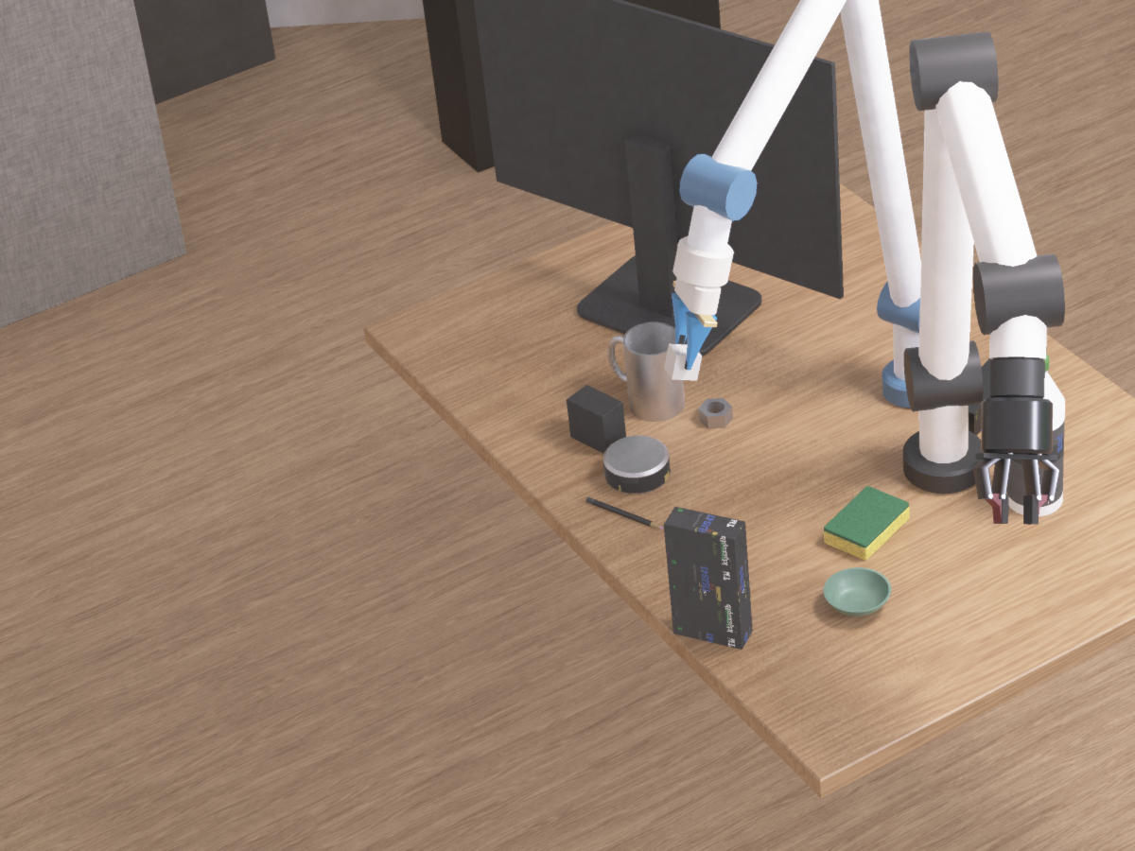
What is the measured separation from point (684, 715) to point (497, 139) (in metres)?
1.100

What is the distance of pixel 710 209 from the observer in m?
3.126

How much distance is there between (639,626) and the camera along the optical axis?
15.488ft

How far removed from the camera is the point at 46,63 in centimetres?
533.5

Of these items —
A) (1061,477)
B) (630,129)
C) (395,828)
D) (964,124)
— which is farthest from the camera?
(395,828)

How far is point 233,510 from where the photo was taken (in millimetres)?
5063

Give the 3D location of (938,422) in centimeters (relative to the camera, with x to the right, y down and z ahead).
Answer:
(46.1, -0.4, 349.3)

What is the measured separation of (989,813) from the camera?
4313mm

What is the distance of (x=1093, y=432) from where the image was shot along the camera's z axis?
11.841ft

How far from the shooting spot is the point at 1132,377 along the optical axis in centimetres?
513.0

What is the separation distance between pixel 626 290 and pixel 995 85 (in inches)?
37.43

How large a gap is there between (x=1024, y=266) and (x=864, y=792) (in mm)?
1536

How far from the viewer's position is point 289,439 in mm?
5213

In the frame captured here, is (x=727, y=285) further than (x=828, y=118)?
Yes

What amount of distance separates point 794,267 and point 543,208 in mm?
2081

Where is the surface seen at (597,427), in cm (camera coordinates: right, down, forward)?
(3.9, 0.3, 364.4)

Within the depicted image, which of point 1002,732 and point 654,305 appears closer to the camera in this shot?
point 654,305

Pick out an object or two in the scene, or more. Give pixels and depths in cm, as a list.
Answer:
- box [595, 418]: 363.5 cm
- mug [648, 372]: 365.9 cm
